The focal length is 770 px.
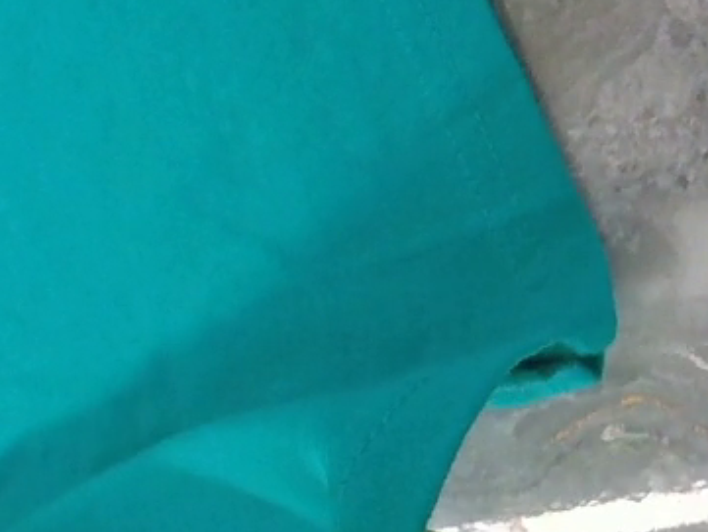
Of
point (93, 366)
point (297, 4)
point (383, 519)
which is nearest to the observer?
point (383, 519)

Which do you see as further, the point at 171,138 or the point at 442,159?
the point at 171,138

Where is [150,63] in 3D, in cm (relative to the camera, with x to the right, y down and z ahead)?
(-4.4, -4.4, 16.7)

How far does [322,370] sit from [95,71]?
0.277ft

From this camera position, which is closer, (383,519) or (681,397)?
(383,519)

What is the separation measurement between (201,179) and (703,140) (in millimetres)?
101

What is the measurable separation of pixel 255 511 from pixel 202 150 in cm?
8.4

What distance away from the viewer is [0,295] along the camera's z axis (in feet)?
0.69

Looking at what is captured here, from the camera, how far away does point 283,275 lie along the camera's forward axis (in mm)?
166

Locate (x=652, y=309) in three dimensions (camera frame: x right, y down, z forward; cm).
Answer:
(5.3, 0.8, 13.5)

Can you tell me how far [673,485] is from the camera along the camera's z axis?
0.14 meters

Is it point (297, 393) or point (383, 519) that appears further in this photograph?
point (297, 393)

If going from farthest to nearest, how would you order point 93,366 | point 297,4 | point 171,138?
1. point 93,366
2. point 171,138
3. point 297,4

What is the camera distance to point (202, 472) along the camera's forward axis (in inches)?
7.25

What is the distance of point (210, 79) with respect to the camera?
6.36 inches

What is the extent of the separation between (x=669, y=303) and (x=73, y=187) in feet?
0.45

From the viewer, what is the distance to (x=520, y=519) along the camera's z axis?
157mm

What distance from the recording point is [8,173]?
0.645 ft

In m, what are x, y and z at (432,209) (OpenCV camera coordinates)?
(0.015, -0.011, 0.147)

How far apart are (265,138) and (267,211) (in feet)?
0.05

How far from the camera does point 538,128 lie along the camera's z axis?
0.14m

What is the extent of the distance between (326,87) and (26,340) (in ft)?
0.38

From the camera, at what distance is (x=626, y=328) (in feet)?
0.45
